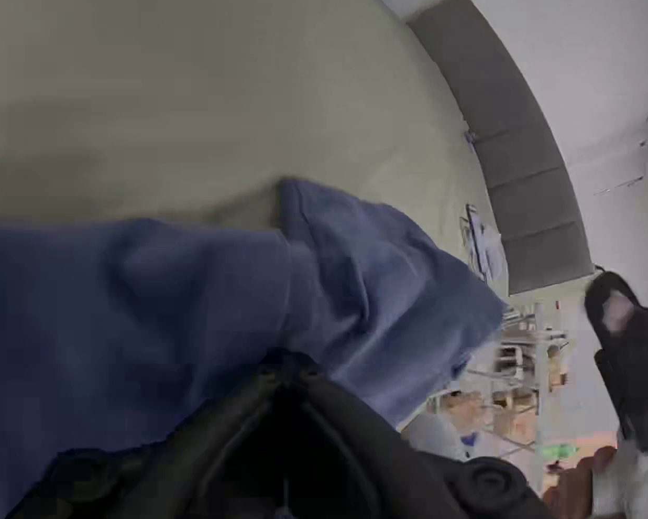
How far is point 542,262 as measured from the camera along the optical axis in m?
0.770

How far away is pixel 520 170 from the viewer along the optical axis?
29.56 inches

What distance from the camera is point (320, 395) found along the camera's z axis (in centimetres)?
8.0

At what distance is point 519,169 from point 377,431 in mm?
948

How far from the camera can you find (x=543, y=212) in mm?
730

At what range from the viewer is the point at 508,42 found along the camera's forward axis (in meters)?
0.698

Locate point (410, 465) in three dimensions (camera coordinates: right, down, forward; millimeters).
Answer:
(20, 46, 54)

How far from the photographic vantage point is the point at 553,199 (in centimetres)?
71.1

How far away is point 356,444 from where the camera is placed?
63 mm

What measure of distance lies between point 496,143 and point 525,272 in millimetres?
404

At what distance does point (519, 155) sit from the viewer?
0.744 meters

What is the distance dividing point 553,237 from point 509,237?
0.149m

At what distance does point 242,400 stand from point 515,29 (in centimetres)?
172.9

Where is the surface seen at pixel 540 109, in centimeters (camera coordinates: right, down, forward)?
(68.5, -43.3, 68.3)

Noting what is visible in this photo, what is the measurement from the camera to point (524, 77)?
69.1 cm

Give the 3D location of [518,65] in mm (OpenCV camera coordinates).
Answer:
(658, -601, 698)
